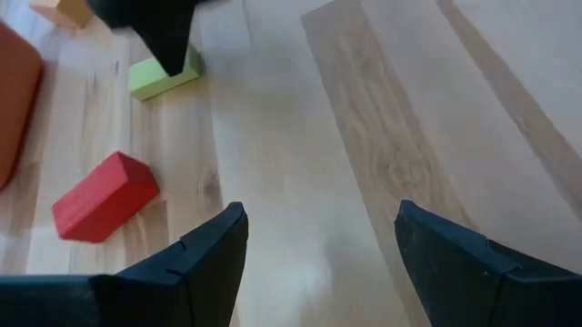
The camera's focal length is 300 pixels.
Say whether the arm needs to shift left or right to align with the green block near (x=150, y=81).
a: right
b: left
-> b
Say whether the arm needs to shift left or right to align with the red block near (x=118, y=189).
a: right
b: left
-> b
Say whether the arm needs to shift left or right to align with the tan block near (x=67, y=13).
a: right
b: left
-> b
After going 100 millimetres forward, am I still short of the tan block near (x=67, y=13)?
a: Yes
b: No
-> a
Robot self-check: advance 120 millimetres in gripper direction; still short of the red block near (x=118, y=189)?
a: Yes
b: No
-> b
In the wrist-mounted camera's picture, how far above or below the tool's aim does the tan block near (x=67, y=13) appear?
a: down: 104 millimetres
b: up: 104 millimetres
-> b
How far must the end effector move forward until its tips are level with the green block near (x=150, y=81)?
a: 35 millimetres
b: 155 millimetres
c: 74 millimetres
-> b
